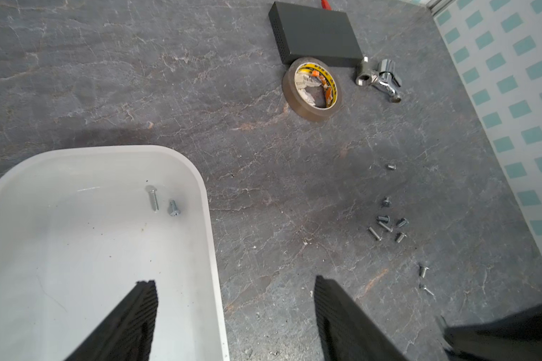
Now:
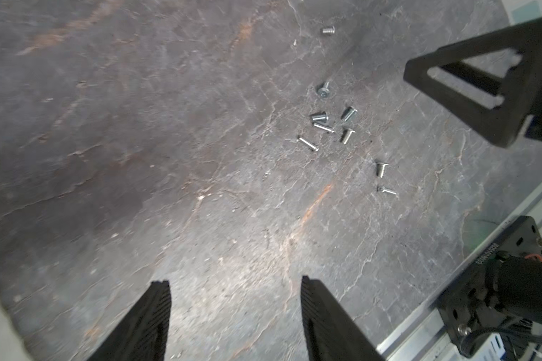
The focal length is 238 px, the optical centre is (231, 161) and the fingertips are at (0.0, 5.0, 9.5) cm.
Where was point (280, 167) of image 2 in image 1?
[355, 242]
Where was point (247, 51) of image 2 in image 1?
[343, 164]
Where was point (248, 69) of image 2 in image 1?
[342, 174]
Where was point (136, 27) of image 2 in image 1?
[287, 133]
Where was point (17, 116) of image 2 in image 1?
[223, 159]
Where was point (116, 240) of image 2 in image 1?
[254, 250]
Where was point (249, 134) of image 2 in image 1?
[338, 213]
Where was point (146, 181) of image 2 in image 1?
[277, 220]
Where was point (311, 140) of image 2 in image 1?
[376, 232]
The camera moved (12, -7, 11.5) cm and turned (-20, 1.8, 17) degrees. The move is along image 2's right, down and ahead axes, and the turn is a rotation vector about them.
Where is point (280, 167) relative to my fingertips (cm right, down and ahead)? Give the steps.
Same point in image 1: (355, 242)
Lens distortion: small
With the camera's turn undone = (355, 242) rotated by (20, -1.8, -17) degrees = (348, 120)
Shift in x = 348 − 280 = 68 px
Pixels from centre = 348 − 231 = 117 px
Depth = (focal length × move right − pixels from centre × move ahead) ÷ shift = (238 × 12 − 117 × 11.5) ÷ 68 = (2856 − 1345.5) ÷ 68 = 1510.5 ÷ 68 = 22.2 cm
Right of the camera = (x − centre x) × depth ÷ focal length = (280 − 231) × 22.2 ÷ 238 = 4.6 cm
Down from the camera = (y − centre y) × depth ÷ focal length = (167 − 161) × 22.2 ÷ 238 = 0.6 cm
Offset = (right, down, depth) − fingertips = (4.6, 0.6, 22.2) − (0.0, 5.0, 9.5) = (4.6, -4.4, 12.7) cm
If I closed now, would that point be between the fingertips? no
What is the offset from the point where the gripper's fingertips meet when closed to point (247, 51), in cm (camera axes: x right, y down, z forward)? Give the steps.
Same point in image 1: (343, 164)
Lens distortion: small
With the camera's turn undone = (343, 164) rotated by (20, -1.8, -17) degrees = (326, 44)
Shift in x = 326 − 247 = 79 px
Pixels from centre = 326 − 231 = 95 px
Depth = (focal length × move right − pixels from centre × move ahead) ÷ shift = (238 × 12 − 95 × 11.5) ÷ 79 = (2856 − 1092.5) ÷ 79 = 1763.5 ÷ 79 = 22.3 cm
Right of the camera ≈ 1.5 cm
Down from the camera ≈ -9.7 cm
Offset = (right, down, depth) − fingertips = (1.5, -9.7, 22.3) − (0.0, 5.0, 9.5) = (1.5, -14.7, 12.8) cm
If I closed now, would that point be between the fingertips? no
